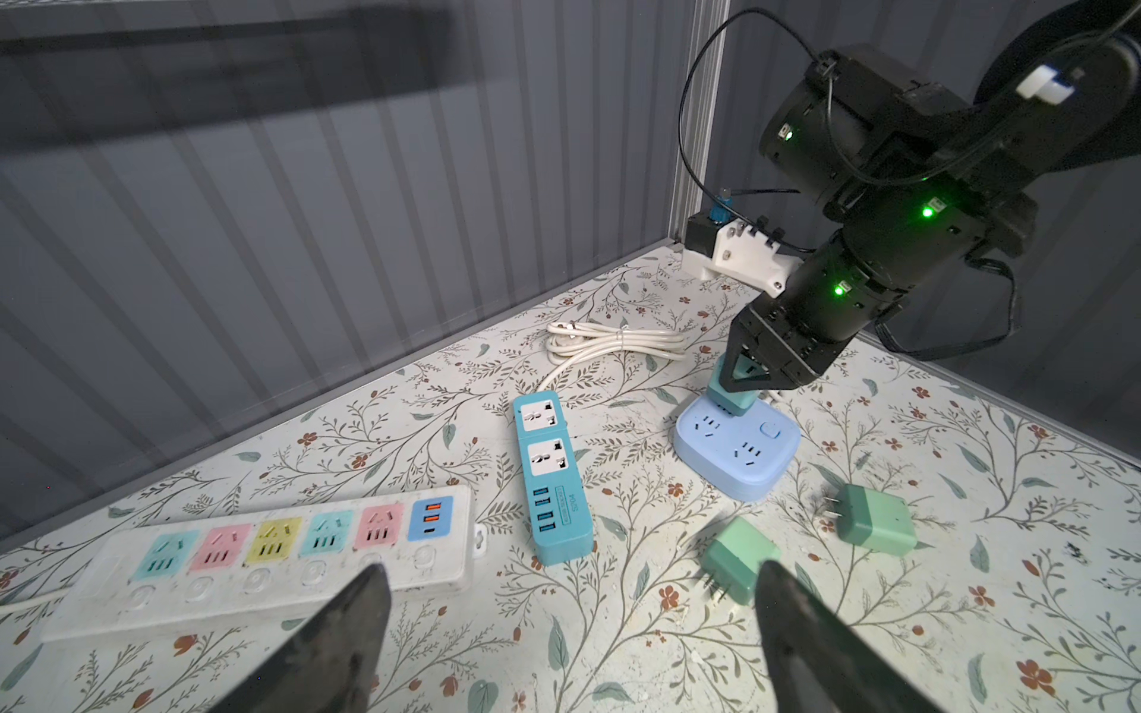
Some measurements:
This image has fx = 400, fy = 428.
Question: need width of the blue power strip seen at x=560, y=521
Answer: Approx. 4.9 centimeters.

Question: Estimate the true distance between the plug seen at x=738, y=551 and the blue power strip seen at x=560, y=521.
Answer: Approx. 13.9 centimeters.

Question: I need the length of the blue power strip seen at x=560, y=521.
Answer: Approx. 15.8 centimeters.

